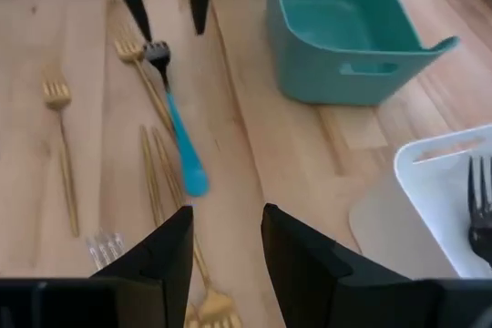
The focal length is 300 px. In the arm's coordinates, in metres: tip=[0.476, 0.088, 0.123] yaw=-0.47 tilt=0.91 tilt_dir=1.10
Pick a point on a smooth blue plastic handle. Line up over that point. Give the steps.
Smooth blue plastic handle: pixel (196, 179)
Where the gripper would land: (216, 280)
Error right in the picture ≈ -0.016 m
Error up in the picture ≈ 0.083 m
Picture right, in the arm's axes = (cos(yaw), sin(yaw)) = (cos(-0.47), sin(-0.47)) = (0.892, -0.453)
Picture up, in the arm's axes = (-sin(yaw), cos(yaw)) = (0.453, 0.892)
Move = error right × picture right + error up × picture up = -0.016 × (0.892, -0.453) + 0.083 × (0.453, 0.892) = (0.023, 0.081) m
Target = tip + move = (0.476, 0.088) + (0.023, 0.081) = (0.499, 0.169) m
Length of the move = √(0.023² + 0.081²) = 0.084 m
Lined up before the move (within 0.02 m)? 0.084 ≥ 0.02, so no
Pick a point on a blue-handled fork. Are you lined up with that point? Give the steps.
Blue-handled fork: pixel (157, 51)
Where the gripper would land: (216, 280)
Error right in the picture ≈ -0.060 m
Error up in the picture ≈ 0.222 m
Picture right, in the arm's axes = (cos(yaw), sin(yaw)) = (cos(-0.47), sin(-0.47)) = (0.892, -0.453)
Picture up, in the arm's axes = (-sin(yaw), cos(yaw)) = (0.453, 0.892)
Move = error right × picture right + error up × picture up = -0.060 × (0.892, -0.453) + 0.222 × (0.453, 0.892) = (0.047, 0.225) m
Target = tip + move = (0.476, 0.088) + (0.047, 0.225) = (0.523, 0.313) m
Length of the move = √(0.047² + 0.225²) = 0.230 m
Lined up (within 0.02 m)? 0.230 ≥ 0.02, so no
